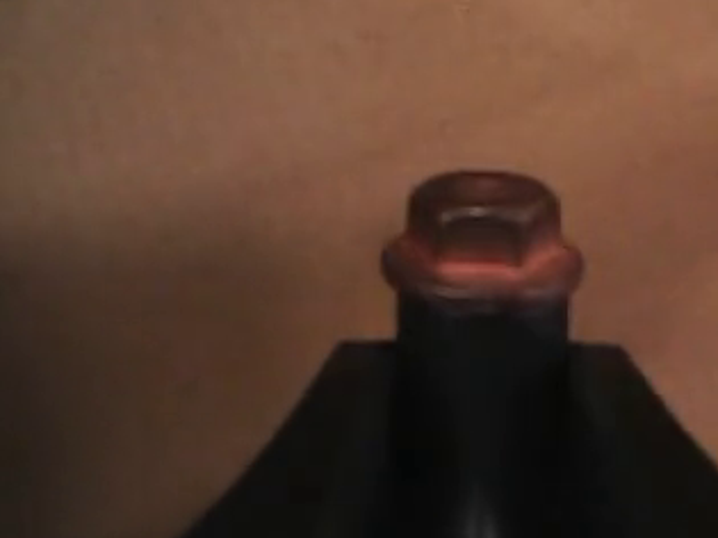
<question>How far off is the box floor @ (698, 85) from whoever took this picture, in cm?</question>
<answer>17.0 cm</answer>
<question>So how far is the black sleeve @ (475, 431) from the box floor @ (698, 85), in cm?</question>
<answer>8.7 cm</answer>
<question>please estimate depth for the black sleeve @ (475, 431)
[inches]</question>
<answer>4.2 in</answer>
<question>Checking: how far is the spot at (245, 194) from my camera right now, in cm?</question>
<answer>15.3 cm</answer>
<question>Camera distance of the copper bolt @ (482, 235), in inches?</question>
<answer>4.1 in</answer>
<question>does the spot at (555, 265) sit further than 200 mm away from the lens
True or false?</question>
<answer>false</answer>
